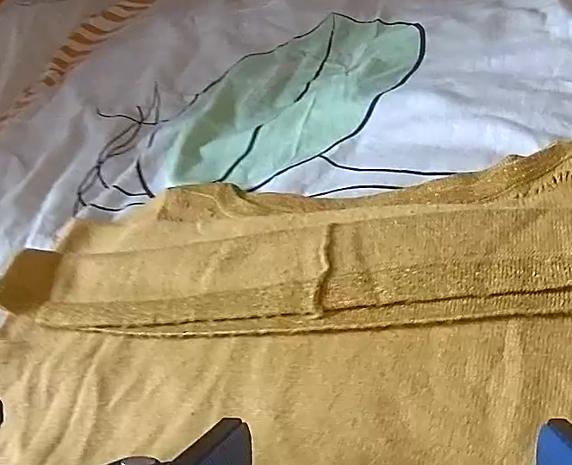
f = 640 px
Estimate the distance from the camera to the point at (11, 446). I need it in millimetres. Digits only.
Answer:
288
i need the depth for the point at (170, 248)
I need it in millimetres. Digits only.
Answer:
340
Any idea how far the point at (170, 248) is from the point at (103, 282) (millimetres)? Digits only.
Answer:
46
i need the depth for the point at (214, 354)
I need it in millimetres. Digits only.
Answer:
277
